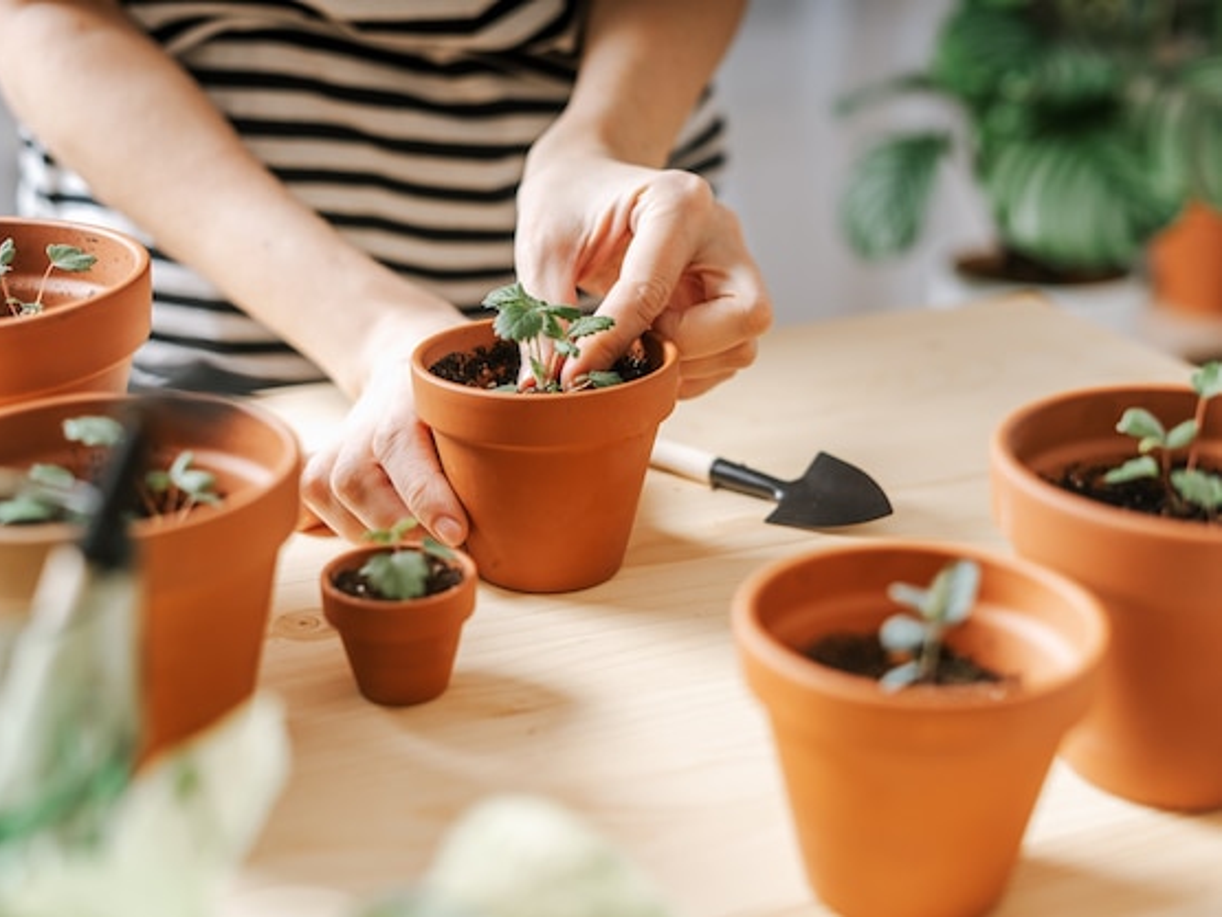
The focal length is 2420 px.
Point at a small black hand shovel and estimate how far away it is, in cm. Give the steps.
Pixel: (792, 498)
Endpoints: (653, 458), (891, 509)
Size in the image = sqrt((891 - 653)^2 + (509 - 458)^2) = 243 px
Real size ≈ 11.5 cm
Depth = focal length * real size / size in the image = 2420 * 11.5 / 243 = 114.5 cm
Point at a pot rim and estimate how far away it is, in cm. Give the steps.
Pixel: (867, 689)
Endpoints: (735, 627), (1108, 632)
Size in the image = sqrt((1108 - 735)^2 + (632 - 627)^2) = 373 px
Real size ≈ 12.4 cm
Depth = focal length * real size / size in the image = 2420 * 12.4 / 373 = 80.5 cm
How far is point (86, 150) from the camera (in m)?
1.33
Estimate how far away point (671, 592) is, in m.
1.07
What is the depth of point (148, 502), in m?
0.92
